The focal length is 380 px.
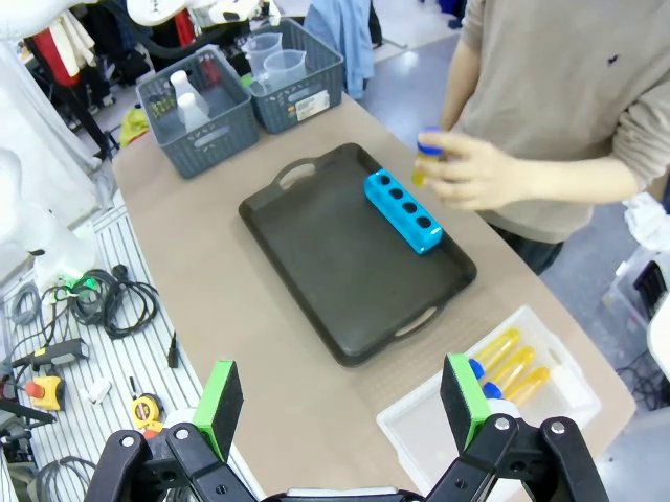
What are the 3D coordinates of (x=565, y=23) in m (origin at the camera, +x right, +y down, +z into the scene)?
(0.325, -0.331, 0.391)

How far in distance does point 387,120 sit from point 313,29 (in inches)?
27.18

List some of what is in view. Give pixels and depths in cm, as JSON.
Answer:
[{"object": "counter", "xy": [241, 302], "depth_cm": 66.1}]

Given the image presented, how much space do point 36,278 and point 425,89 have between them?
90.56 inches

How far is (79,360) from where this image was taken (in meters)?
0.767

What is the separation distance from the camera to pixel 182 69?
85.8cm

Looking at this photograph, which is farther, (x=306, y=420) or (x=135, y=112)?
(x=135, y=112)

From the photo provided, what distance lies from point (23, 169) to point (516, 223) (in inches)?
80.94

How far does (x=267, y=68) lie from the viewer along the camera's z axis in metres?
0.799

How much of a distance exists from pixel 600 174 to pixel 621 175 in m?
0.047

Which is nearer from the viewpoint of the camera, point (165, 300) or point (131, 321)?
point (165, 300)

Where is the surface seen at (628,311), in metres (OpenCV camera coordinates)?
(1.366, 0.247, 1.388)

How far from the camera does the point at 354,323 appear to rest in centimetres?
62.4

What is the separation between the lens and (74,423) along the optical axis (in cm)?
69.3

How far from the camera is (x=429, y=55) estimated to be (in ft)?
7.933

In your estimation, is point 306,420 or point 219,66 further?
point 219,66

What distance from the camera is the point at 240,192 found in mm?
776

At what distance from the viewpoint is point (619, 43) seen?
0.347 metres
